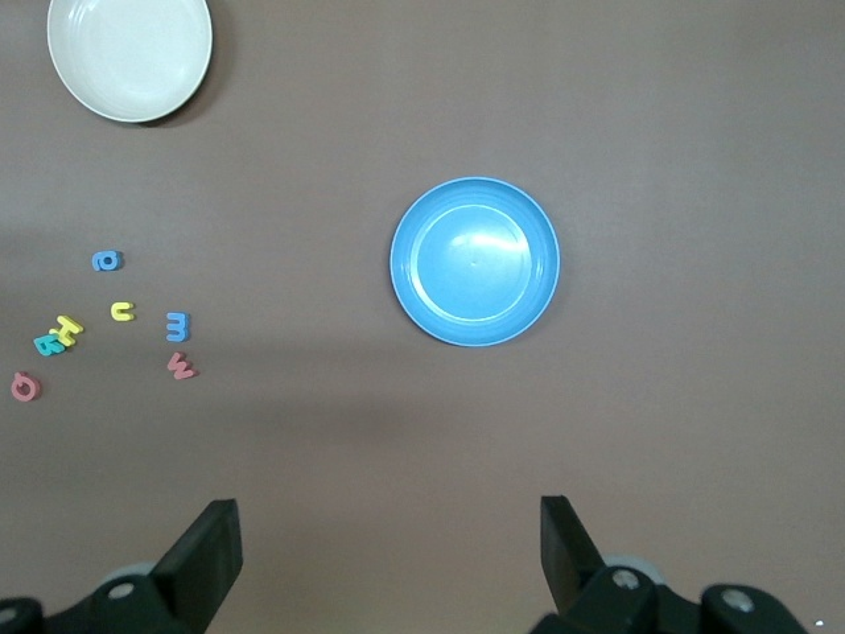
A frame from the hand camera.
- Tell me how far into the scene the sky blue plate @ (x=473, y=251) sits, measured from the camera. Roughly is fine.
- roughly 61 cm
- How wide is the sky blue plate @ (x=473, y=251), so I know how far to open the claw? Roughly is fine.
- roughly 20 cm
